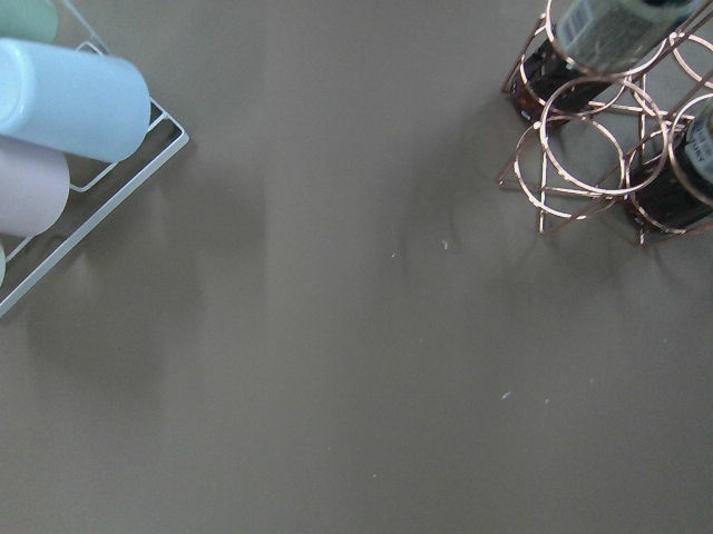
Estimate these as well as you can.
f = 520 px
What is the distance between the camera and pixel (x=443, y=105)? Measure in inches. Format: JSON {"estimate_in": 18.6}
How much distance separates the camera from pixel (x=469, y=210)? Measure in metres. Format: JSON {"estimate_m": 0.454}
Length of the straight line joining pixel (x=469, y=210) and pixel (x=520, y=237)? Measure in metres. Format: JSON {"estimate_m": 0.050}
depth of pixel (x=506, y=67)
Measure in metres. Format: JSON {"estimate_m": 0.479}
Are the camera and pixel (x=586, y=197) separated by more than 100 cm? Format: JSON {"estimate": false}
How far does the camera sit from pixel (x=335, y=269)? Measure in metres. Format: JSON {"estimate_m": 0.443}
